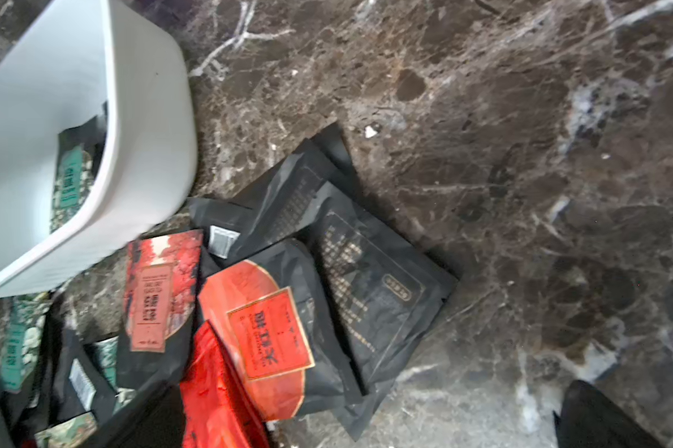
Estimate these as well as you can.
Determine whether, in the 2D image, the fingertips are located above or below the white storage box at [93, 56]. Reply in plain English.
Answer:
In the 2D image, the fingertips are below the white storage box at [93, 56].
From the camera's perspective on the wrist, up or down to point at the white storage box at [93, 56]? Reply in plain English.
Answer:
Needs to go up.
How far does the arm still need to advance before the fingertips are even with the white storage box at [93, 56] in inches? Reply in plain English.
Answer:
Something like 9.1 in.
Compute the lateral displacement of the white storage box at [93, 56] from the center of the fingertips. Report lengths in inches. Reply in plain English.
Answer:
8.1 in left or so.
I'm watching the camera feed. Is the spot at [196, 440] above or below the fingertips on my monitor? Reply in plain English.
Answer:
The spot at [196, 440] appears below the fingertips in the image.
